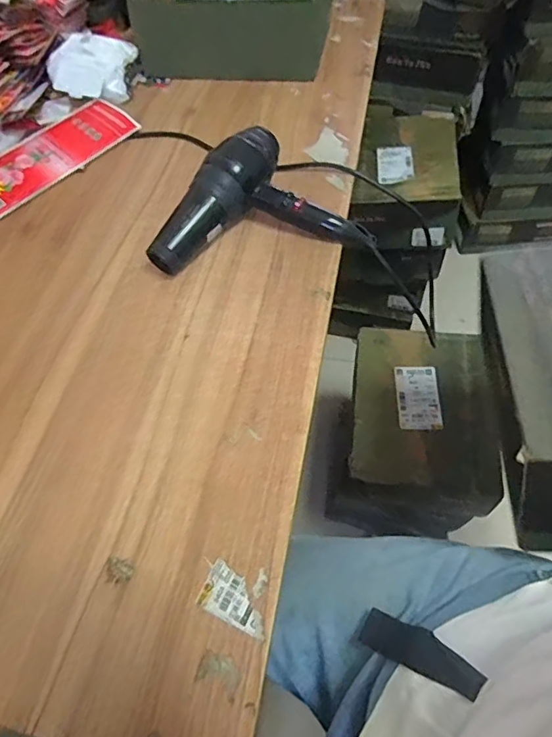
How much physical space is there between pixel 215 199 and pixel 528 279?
0.385 meters

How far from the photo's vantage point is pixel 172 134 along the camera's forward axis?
838mm

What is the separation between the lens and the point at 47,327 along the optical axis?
0.630 meters

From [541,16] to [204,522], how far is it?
1.233 metres

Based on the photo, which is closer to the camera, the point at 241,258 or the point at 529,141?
the point at 241,258

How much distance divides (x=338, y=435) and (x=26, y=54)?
40.11 inches

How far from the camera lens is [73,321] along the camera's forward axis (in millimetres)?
634

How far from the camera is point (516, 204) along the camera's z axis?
4.910 feet

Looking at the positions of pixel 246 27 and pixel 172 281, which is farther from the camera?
pixel 246 27

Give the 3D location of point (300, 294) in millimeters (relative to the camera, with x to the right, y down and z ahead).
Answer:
(31, -93, 639)

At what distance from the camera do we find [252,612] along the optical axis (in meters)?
0.443

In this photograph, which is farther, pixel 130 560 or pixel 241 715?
pixel 130 560

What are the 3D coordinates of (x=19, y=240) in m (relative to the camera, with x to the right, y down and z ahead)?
(-0.355, -0.177, 0.701)

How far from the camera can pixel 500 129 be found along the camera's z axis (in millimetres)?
1319

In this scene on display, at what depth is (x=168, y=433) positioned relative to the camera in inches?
21.34

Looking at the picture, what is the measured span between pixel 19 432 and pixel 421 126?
1.088 meters

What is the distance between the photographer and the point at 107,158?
2.671 ft

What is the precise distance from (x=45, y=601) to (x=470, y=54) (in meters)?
1.331

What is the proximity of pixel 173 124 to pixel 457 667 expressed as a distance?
0.852m

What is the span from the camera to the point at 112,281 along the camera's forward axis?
667 mm

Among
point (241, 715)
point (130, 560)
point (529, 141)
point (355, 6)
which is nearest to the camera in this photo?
point (241, 715)

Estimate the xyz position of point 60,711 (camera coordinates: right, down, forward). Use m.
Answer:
(-0.172, 0.273, 0.404)

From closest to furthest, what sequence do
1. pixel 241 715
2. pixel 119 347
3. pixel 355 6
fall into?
pixel 241 715
pixel 119 347
pixel 355 6
